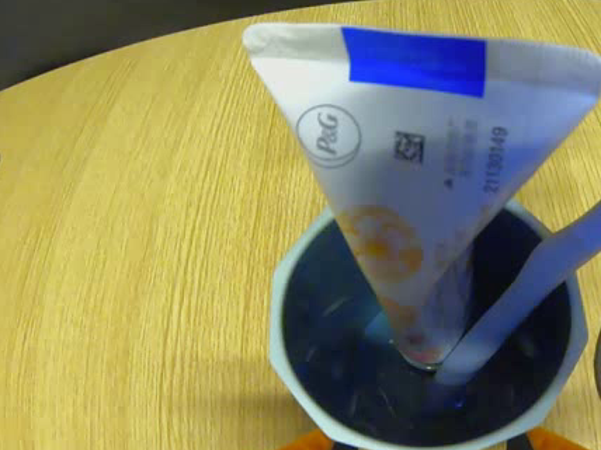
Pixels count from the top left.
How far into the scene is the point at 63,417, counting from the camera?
around 33 centimeters
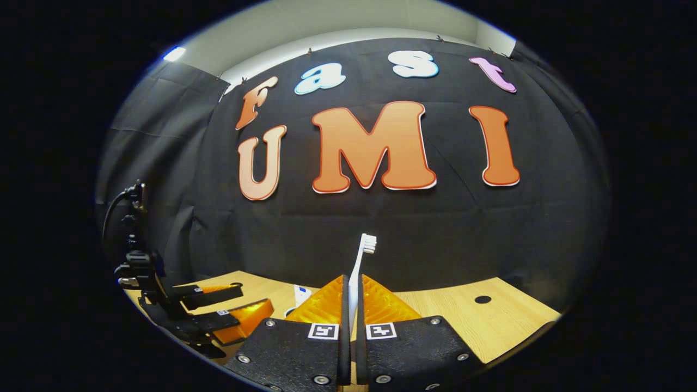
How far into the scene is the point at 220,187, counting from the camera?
around 67 centimeters
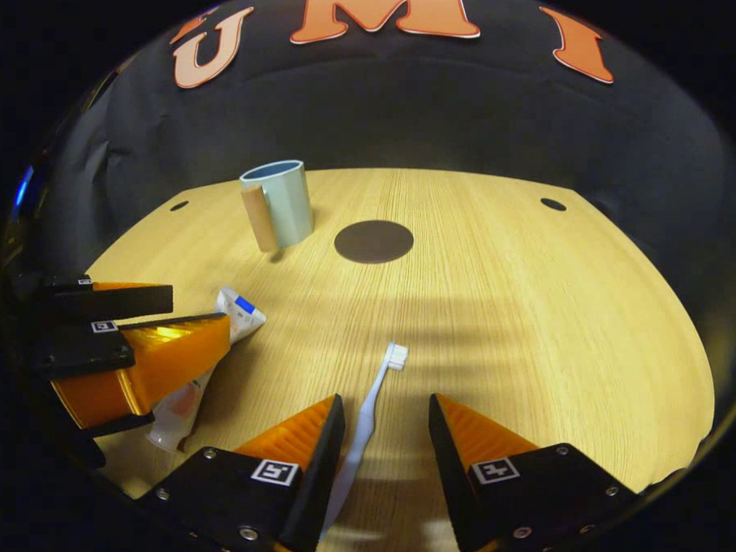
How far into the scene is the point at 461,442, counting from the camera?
around 8 centimeters
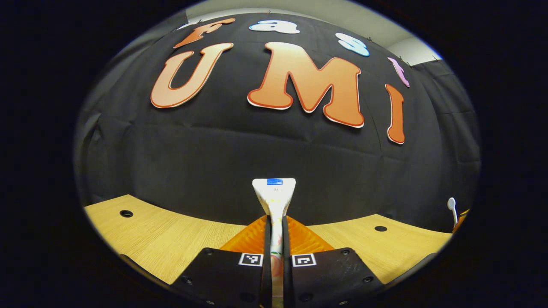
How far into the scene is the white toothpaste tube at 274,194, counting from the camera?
around 14 centimeters
